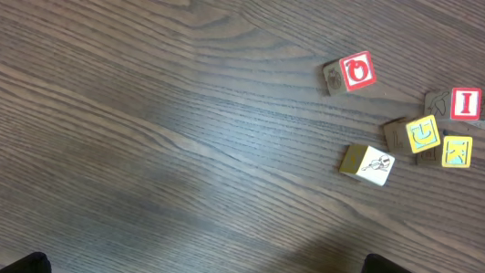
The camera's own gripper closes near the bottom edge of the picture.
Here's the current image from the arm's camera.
Input: How far ahead along the tool axis is the whitish block at <366, 163> from the TCP?
A: 12.2 inches B: 3.9 inches C: 6.9 inches D: 2.2 inches
Output: C
Input: Sideways, where's the whitish block at <366, 163> compared to the fingertips?
A: right by 6.1 inches B: left by 6.1 inches
Output: A
